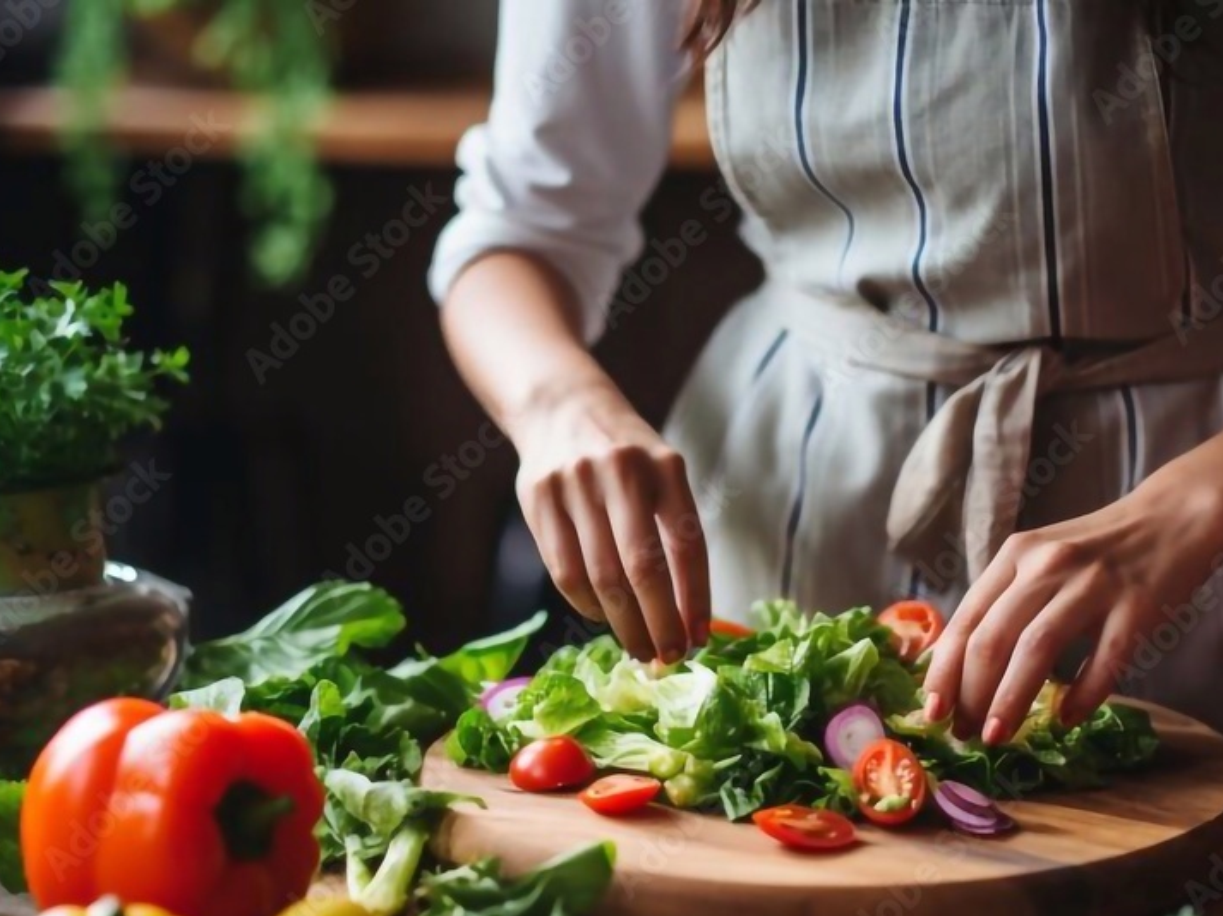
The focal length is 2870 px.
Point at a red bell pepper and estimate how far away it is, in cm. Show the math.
Position in the image: (175, 815)
Edges: (24, 798), (313, 829)
Size in the image = sqrt((313 - 24)^2 + (829 - 798)^2) = 291 px
True size: about 10.1 cm
Depth = focal length * true size / size in the image = 2870 * 10.1 / 291 = 99.6 cm
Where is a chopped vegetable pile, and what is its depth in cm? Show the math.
Position in the image: (779, 721)
Edges: (465, 716), (1155, 741)
Size in the image = sqrt((1155 - 465)^2 + (741 - 716)^2) = 690 px
True size: about 27.0 cm
Depth = focal length * true size / size in the image = 2870 * 27.0 / 690 = 112.3 cm
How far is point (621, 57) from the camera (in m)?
1.288
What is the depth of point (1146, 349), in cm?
123.7
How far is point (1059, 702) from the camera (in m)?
1.120
